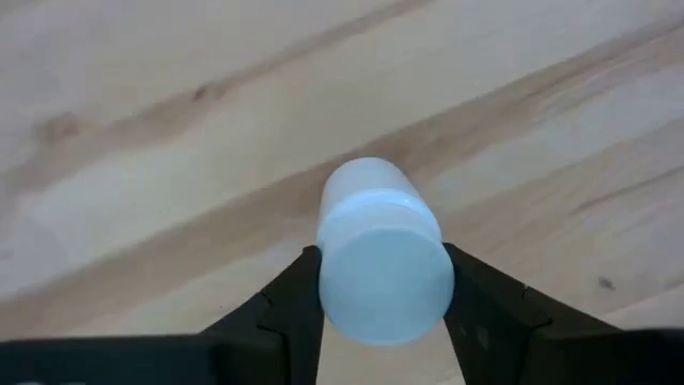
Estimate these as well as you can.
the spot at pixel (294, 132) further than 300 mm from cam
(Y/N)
N
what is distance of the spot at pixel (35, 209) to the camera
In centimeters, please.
It's about 14.3 cm away.
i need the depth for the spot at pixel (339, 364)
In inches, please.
Depth: 7.2 in.
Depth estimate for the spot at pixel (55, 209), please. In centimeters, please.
It's 14.4 cm away.
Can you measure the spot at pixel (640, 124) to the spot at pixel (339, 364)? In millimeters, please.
Best guess: 190 mm.
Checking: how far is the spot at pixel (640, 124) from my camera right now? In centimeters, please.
Close to 16.1 cm.
